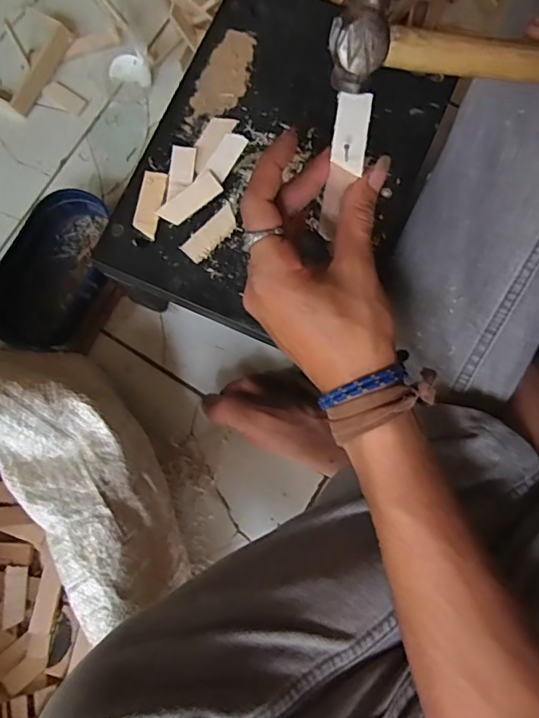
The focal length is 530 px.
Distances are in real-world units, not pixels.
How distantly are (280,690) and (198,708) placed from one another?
0.042 metres

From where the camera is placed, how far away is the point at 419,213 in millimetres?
426

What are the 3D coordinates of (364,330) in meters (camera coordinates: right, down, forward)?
(0.051, -0.015, 0.286)

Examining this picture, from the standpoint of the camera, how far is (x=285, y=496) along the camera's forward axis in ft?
1.670

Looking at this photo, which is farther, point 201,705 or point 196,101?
point 196,101

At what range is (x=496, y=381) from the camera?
0.403 metres

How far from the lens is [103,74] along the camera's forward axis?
54.9 centimetres

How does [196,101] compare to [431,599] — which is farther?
[196,101]

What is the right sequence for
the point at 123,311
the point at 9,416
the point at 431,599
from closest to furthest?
1. the point at 431,599
2. the point at 9,416
3. the point at 123,311

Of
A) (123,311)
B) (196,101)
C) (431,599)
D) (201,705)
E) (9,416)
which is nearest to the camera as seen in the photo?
(201,705)

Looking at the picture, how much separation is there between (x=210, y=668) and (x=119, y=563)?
136 millimetres

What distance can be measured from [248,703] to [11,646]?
0.318m

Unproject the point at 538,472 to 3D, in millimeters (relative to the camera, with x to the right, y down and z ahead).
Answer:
(190, 80, 378)

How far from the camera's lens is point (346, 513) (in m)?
0.340

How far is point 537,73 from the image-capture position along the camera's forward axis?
256 millimetres

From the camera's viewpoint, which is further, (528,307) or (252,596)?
(528,307)

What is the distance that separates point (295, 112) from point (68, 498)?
33.7cm

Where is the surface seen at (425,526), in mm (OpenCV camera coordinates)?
(79, 85, 273)

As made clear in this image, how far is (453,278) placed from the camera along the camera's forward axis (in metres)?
0.408

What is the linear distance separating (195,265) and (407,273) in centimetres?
17.0

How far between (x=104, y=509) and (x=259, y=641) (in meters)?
0.158

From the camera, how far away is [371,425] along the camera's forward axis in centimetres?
28.2

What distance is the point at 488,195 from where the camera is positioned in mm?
387
